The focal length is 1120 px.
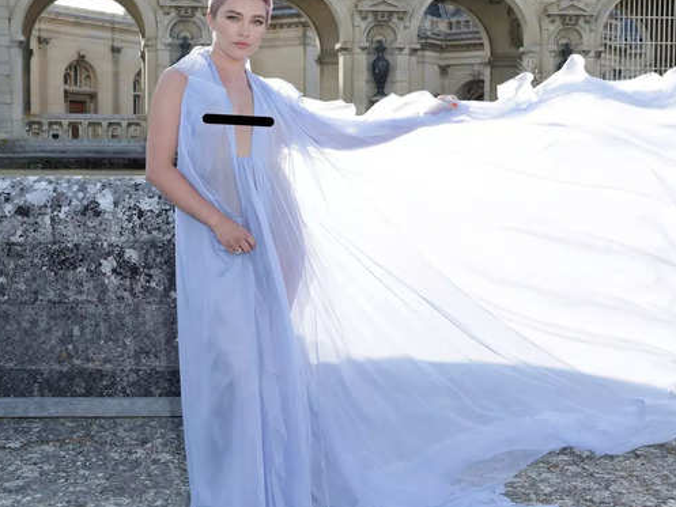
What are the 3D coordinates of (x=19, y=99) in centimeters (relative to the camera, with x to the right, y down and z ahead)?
(-710, -343, 2541)

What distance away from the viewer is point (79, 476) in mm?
4260

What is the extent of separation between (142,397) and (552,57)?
73.8ft

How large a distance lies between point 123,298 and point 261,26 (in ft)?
6.47

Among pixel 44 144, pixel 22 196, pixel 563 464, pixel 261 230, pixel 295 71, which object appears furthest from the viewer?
pixel 295 71

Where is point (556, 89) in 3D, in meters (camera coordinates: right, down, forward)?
(0.84, -0.63, 4.28)

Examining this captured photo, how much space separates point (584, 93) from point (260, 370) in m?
1.71

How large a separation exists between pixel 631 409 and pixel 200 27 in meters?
22.2

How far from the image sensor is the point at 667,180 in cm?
420

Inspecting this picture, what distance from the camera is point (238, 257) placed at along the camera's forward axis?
142 inches

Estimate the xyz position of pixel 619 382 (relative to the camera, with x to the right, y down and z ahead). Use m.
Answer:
(1.08, 0.50, 4.22)

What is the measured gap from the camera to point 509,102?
420 cm

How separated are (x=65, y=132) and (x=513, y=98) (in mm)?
22620

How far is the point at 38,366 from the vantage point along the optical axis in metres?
5.25

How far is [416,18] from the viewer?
2591 centimetres

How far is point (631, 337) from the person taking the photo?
4302mm

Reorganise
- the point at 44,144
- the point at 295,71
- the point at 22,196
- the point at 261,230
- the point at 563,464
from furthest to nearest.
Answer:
the point at 295,71 → the point at 44,144 → the point at 22,196 → the point at 563,464 → the point at 261,230

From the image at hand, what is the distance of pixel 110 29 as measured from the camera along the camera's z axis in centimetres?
4779

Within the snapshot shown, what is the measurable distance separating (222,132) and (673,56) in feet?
85.5

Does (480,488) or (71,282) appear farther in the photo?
(71,282)

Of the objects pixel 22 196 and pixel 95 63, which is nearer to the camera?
pixel 22 196

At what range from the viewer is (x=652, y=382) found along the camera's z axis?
4241mm
